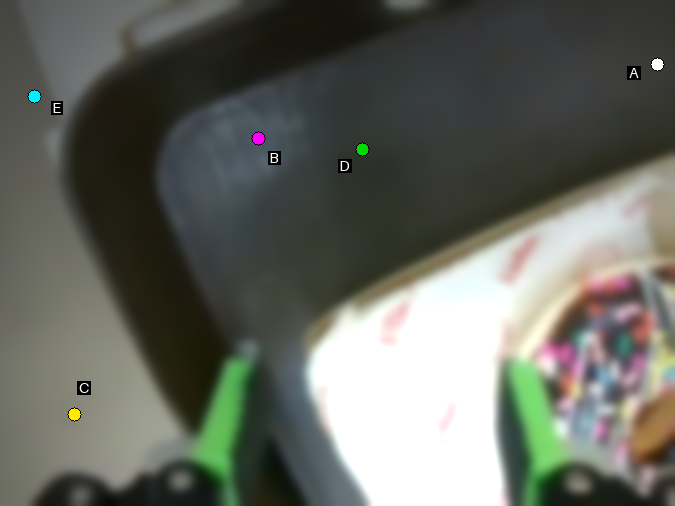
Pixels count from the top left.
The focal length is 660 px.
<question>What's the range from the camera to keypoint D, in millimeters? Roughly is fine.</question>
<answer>Somewhere near 212 mm.</answer>
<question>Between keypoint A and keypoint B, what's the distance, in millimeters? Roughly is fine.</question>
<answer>Straight line: 144 mm.</answer>
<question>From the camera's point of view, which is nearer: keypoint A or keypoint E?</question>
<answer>keypoint A</answer>
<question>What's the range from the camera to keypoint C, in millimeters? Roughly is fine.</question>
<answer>445 mm, roughly.</answer>
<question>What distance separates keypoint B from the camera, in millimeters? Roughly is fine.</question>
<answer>It's 207 mm away.</answer>
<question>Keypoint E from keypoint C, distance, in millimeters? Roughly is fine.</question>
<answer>Approximately 223 mm.</answer>
